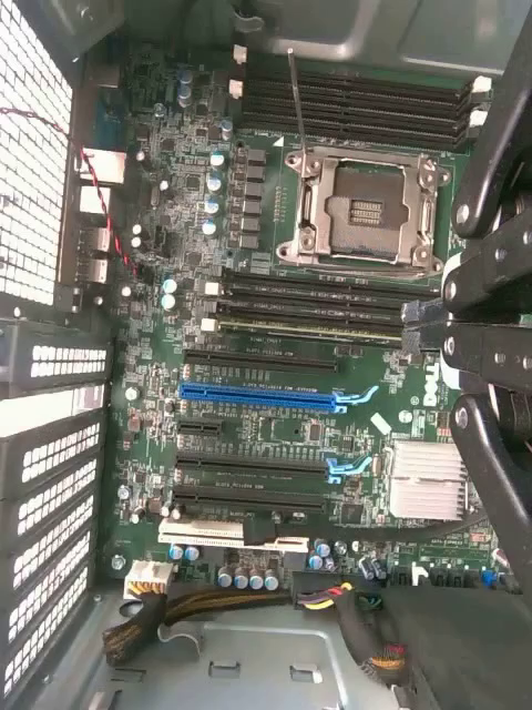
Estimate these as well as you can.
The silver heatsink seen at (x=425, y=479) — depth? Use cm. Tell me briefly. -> About 26.0 cm.
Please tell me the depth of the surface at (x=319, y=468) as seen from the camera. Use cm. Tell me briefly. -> Looks like 25.4 cm.
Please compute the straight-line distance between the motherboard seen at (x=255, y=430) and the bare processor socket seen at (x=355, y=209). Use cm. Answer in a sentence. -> My estimate is 14.7 cm.
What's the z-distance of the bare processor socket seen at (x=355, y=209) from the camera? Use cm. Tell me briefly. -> 26.5 cm, roughly.
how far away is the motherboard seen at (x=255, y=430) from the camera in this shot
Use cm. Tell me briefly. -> Maybe 26.3 cm.
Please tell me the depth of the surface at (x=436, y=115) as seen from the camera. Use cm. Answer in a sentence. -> That's 26.7 cm.
